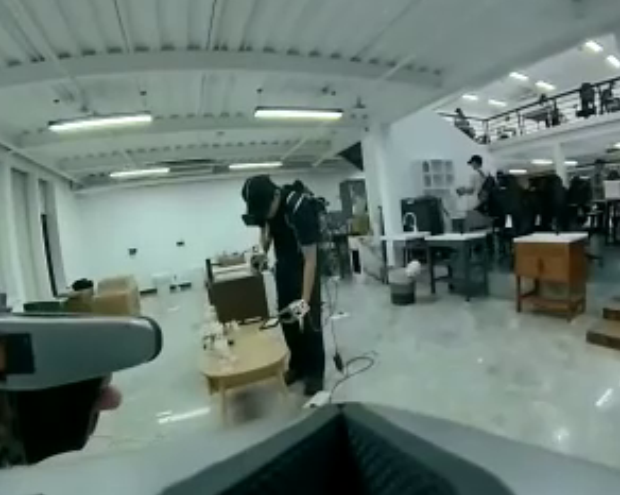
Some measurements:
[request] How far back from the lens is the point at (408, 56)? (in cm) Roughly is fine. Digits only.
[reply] 299
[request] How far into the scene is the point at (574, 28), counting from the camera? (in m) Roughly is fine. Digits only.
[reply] 1.89
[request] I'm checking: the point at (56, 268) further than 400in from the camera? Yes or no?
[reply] no
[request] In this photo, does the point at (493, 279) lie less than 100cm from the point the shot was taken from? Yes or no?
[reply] no
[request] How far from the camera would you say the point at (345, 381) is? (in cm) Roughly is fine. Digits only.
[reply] 213
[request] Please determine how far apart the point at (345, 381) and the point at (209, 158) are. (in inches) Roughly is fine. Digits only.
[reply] 175
